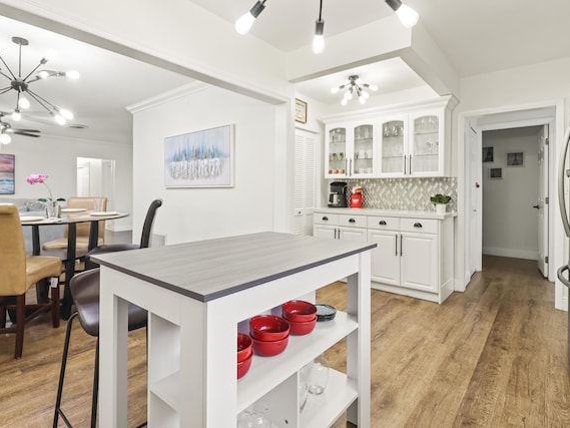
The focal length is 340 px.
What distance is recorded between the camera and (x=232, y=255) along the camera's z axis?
4.30 ft

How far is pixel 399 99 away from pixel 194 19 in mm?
2799

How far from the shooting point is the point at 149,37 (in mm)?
1980

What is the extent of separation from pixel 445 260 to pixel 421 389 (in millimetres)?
2065

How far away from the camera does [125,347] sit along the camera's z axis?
3.81 feet

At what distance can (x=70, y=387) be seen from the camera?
186cm

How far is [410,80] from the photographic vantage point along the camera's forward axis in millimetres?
3815

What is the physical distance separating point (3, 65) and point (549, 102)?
5654 millimetres

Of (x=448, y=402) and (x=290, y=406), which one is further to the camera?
(x=448, y=402)

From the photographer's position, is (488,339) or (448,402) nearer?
(448,402)

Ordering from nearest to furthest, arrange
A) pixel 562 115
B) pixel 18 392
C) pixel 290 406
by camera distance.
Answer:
pixel 290 406 → pixel 18 392 → pixel 562 115

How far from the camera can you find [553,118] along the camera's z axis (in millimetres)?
3934

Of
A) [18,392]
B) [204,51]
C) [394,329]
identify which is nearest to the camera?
[18,392]

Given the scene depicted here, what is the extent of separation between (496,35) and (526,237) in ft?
13.6

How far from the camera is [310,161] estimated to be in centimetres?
453

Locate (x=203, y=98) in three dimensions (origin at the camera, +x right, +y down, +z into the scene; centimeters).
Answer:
(-100, -141, 407)

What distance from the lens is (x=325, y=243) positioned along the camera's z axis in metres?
1.61

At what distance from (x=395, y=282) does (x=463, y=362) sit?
149 centimetres

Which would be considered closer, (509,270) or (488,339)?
(488,339)

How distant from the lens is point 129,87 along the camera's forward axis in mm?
4157

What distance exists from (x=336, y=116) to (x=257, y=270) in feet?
12.3

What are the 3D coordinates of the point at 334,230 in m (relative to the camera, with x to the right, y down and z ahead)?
(0.60, 0.20, 4.15)

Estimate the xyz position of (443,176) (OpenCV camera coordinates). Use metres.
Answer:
(1.79, -0.42, 3.87)
